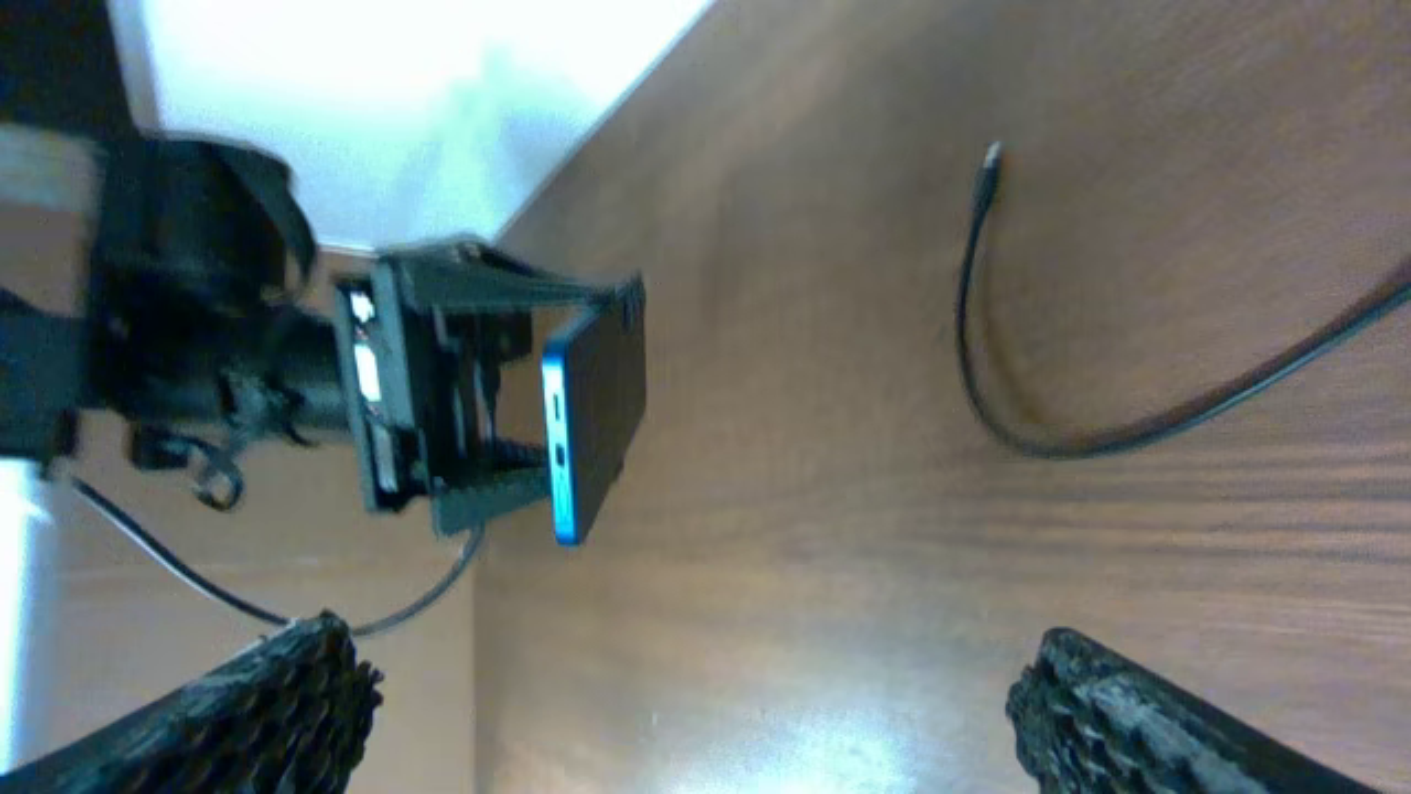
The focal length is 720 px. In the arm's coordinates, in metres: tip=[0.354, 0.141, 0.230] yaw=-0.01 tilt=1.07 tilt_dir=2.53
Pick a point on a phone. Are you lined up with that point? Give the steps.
Phone: pixel (596, 349)
Spot straight below the gripper: (1321, 547)
Gap right in the picture ≈ -0.157 m
Gap up in the picture ≈ 0.066 m
Picture right, in the arm's axes = (cos(yaw), sin(yaw)) = (cos(-0.01), sin(-0.01)) = (1.000, -0.010)
Picture up, in the arm's axes = (-sin(yaw), cos(yaw)) = (0.010, 1.000)
Move = gap right × picture right + gap up × picture up = -0.157 × (1.000, -0.010) + 0.066 × (0.010, 1.000) = (-0.156, 0.068) m
Target = tip + move = (0.354, 0.141) + (-0.156, 0.068) = (0.198, 0.209) m
Length of the move = √((-0.156)² + 0.068²) = 0.170 m
Lined up (within 0.02 m)? 0.170 ≥ 0.02, so no
